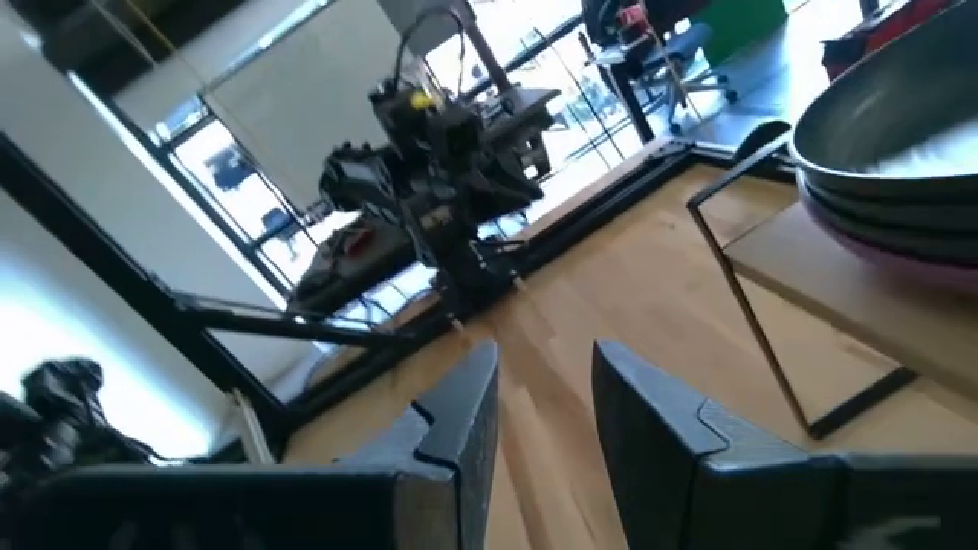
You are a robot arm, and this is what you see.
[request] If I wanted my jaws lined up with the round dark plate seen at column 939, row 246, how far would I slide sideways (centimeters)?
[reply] Right by 12.3 cm
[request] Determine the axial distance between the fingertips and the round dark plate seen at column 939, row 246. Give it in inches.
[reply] About 1.9 in
